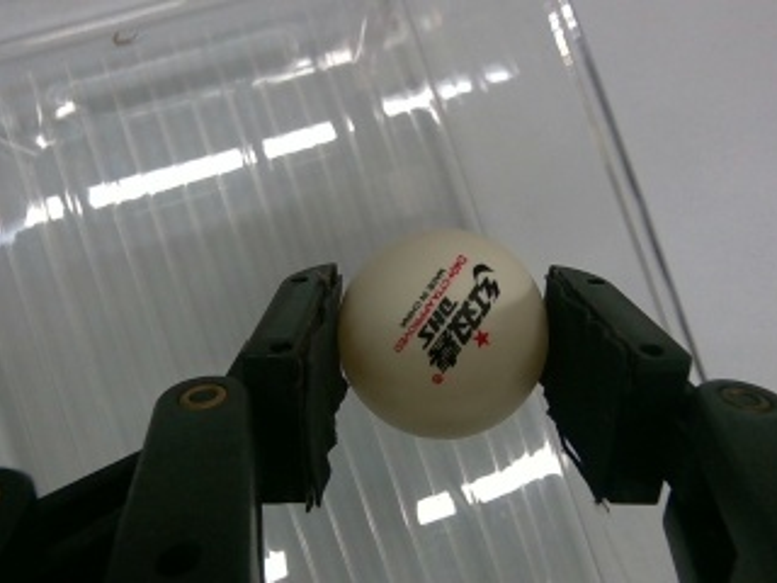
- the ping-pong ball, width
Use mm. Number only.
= 33
